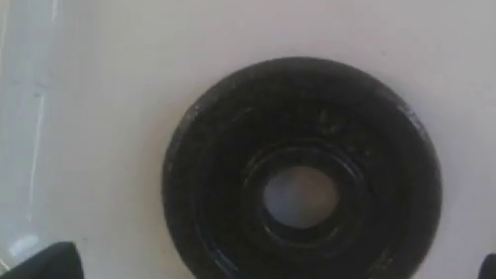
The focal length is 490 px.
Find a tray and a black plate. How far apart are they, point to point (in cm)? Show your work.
Tray: at (118, 45), depth ≈ 16.8 cm
Black plate: at (301, 189), depth ≈ 17.6 cm
Gap in the image plane ≈ 8.0 cm
Depth gap = 17.6 - 16.8 = 0.8 cm
Straight-line distance = √(gap in the image plane² + depth gap²) = √(8.0² + 0.8²) = 8.0 cm
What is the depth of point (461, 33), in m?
0.167
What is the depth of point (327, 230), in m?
0.170
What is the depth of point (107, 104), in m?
0.172
